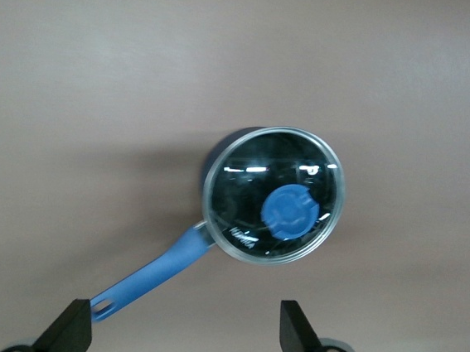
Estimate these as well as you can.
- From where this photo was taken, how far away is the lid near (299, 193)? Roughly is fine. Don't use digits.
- thirteen inches
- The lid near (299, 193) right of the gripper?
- yep
